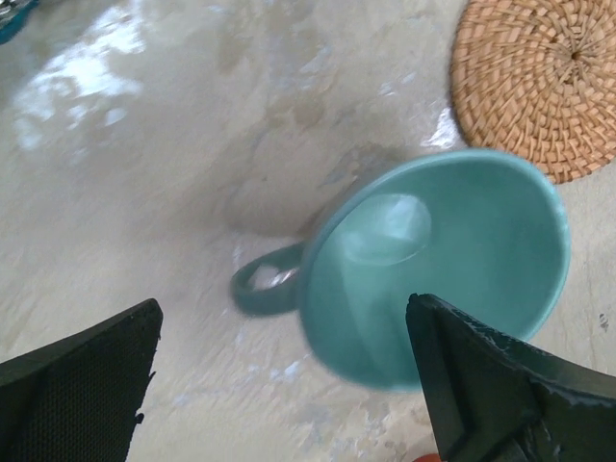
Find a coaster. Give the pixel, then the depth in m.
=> column 572, row 82, 0.176 meters
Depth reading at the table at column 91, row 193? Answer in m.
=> about 0.166 meters
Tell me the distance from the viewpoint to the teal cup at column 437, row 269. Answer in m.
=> about 0.182 meters
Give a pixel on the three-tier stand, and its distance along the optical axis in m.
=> not in the image
